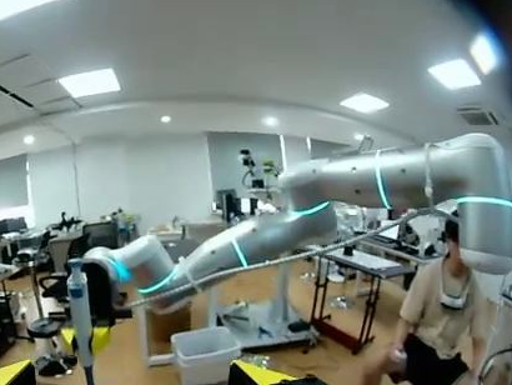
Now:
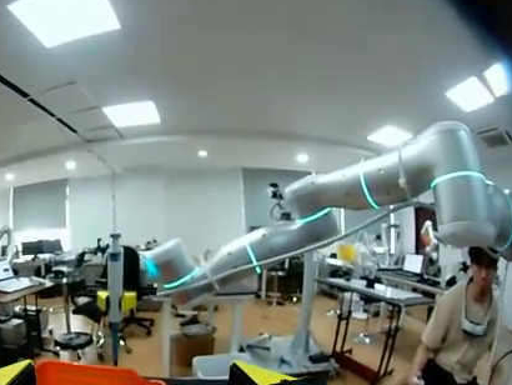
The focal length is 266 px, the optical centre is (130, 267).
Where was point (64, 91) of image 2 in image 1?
[17, 65]
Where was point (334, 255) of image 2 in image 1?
hidden
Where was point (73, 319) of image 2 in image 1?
[43, 301]
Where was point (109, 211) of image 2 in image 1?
[71, 183]
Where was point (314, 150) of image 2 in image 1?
[283, 114]
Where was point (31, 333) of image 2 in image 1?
[4, 320]
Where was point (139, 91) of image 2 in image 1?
[97, 59]
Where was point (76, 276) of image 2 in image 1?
[43, 258]
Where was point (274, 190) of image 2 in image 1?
[245, 157]
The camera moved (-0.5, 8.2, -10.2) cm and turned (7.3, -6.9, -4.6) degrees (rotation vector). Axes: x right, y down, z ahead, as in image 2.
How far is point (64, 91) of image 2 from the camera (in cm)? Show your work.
Same point in image 1: (17, 65)
Lens distortion: too large to triangulate
Estimated depth: about 216.1 cm
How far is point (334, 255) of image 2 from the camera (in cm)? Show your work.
Same point in image 1: hidden, so can't triangulate
Estimated depth: about 412.3 cm
